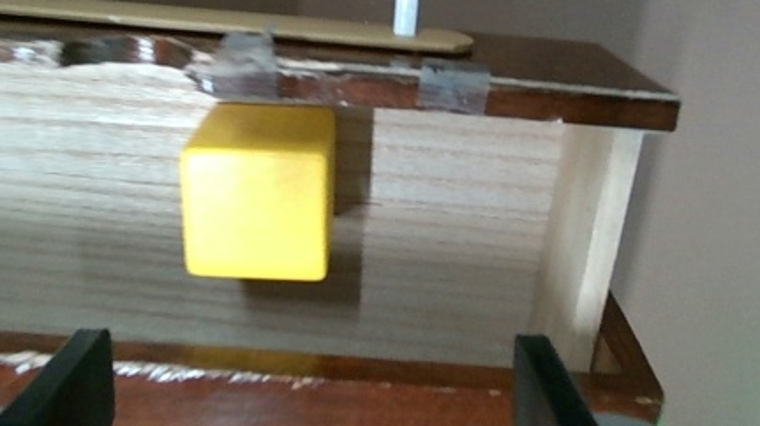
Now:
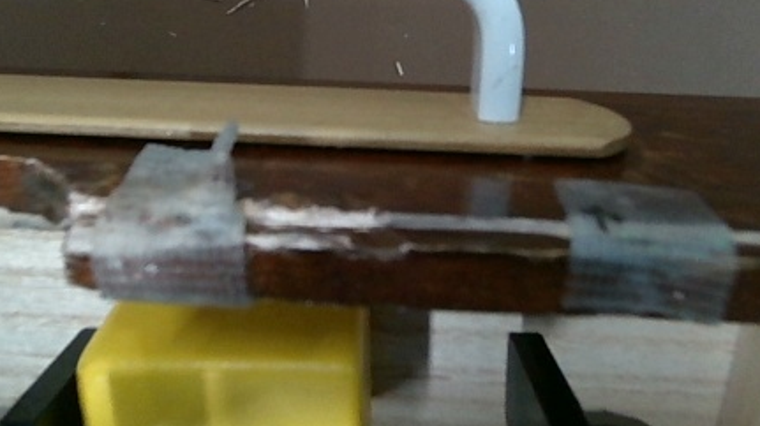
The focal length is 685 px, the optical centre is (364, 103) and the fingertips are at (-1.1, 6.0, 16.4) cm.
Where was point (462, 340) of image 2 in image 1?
[391, 180]
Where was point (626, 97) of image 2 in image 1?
[488, 34]
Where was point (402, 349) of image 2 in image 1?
[354, 184]
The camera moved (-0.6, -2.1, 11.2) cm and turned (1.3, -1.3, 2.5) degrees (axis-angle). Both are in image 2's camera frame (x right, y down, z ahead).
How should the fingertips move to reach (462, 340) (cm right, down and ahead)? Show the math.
In image 1: (391, 180)
Lens distortion: small
With the camera's turn undone = (391, 180) rotated by (-1.3, 1.3, -2.5) degrees = (410, 194)
Disparity in y = 194 - 340 = -146 px
Pixels from centre = 194 - 103 = 91 px
Depth = (focal length × move down - pixels from centre × move ahead) / disparity = (685 × (-2.1) - 91 × 11.2) / (-146) = (-1438.5 - 1019.2) / (-146) = -2457.7 / (-146) = 16.8 cm
Right of the camera = (x - centre x) × depth / focal length = (462 - 364) × 16.8 / 685 = 2.4 cm
Down from the camera = (y - centre y) × depth / focal length = (340 - 103) × 16.8 / 685 = 5.8 cm
Offset = (right, down, depth) - fingertips = (2.4, 5.8, 16.8) - (-1.1, 6.0, 16.4) = (3.5, -0.2, 0.4) cm
Is that point where the fingertips would close? maybe
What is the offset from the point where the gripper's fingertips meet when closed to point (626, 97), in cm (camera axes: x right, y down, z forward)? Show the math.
In image 1: (488, 34)
Lens distortion: small
With the camera's turn undone = (488, 34) rotated by (-1.3, 1.3, -2.5) degrees = (501, 44)
Disparity in x = 501 - 626 = -125 px
Pixels from centre = 501 - 364 = 137 px
Depth = (focal length × move right - pixels from centre × move ahead) / disparity = (685 × (-0.6) - 137 × 11.2) / (-125) = (-411 - 1534.4) / (-125) = -1945.4 / (-125) = 15.6 cm
Right of the camera = (x - centre x) × depth / focal length = (626 - 364) × 15.6 / 685 = 6.0 cm
Down from the camera = (y - centre y) × depth / focal length = (97 - 103) × 15.6 / 685 = -0.1 cm
Offset = (right, down, depth) - fingertips = (6.0, -0.1, 15.6) - (-1.1, 6.0, 16.4) = (7.1, -6.1, -0.8) cm
Is that point where the fingertips would close? no
